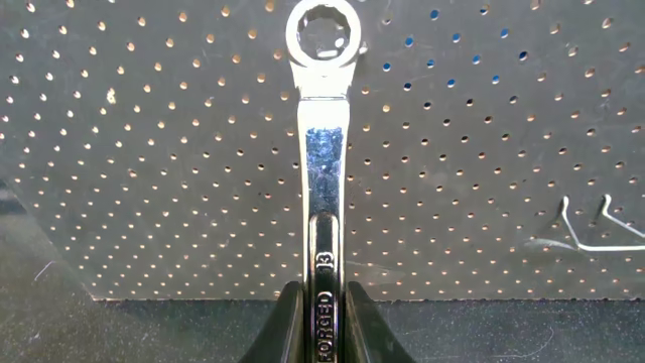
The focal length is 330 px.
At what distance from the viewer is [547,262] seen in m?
0.273

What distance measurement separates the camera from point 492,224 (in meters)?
0.256

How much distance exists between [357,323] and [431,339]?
0.850 ft

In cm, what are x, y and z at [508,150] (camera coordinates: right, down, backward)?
(13.1, -2.1, -22.0)

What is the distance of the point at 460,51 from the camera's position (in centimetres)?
18.8

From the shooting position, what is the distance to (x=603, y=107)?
0.653ft

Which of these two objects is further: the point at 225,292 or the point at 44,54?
the point at 225,292

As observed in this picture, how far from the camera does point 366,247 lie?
0.281 m

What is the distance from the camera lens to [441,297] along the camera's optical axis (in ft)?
1.016

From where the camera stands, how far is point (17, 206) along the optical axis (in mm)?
491

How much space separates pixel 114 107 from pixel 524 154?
0.285m

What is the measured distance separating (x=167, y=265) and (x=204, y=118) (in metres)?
0.167

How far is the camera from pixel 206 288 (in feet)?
1.084

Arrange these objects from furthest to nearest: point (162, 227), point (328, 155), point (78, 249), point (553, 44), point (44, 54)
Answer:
point (78, 249), point (162, 227), point (44, 54), point (553, 44), point (328, 155)

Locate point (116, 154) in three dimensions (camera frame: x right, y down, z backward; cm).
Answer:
(-15.2, -2.1, -24.8)

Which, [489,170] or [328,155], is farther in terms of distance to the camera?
[489,170]

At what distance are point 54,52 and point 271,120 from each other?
0.475ft

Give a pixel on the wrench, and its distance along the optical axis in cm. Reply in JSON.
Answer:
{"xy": [325, 172], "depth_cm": 8.1}

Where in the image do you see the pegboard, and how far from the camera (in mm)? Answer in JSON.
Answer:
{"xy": [151, 151], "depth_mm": 244}
